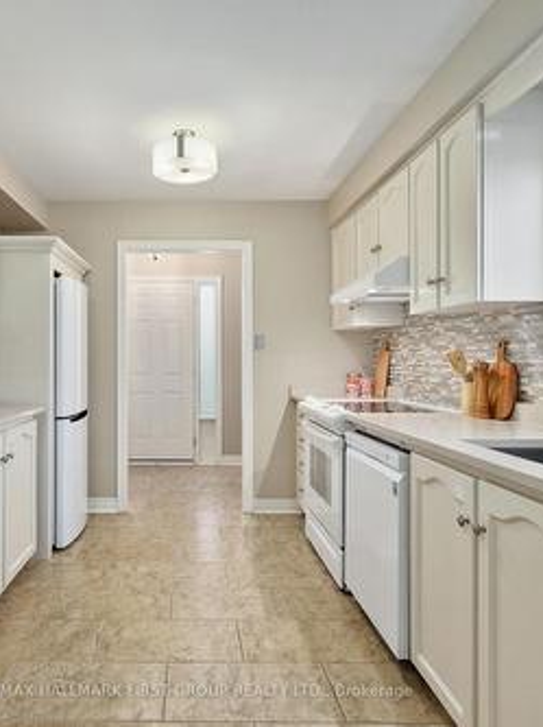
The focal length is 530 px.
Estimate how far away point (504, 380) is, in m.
2.20
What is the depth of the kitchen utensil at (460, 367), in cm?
256.1
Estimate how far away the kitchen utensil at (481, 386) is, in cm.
229.4
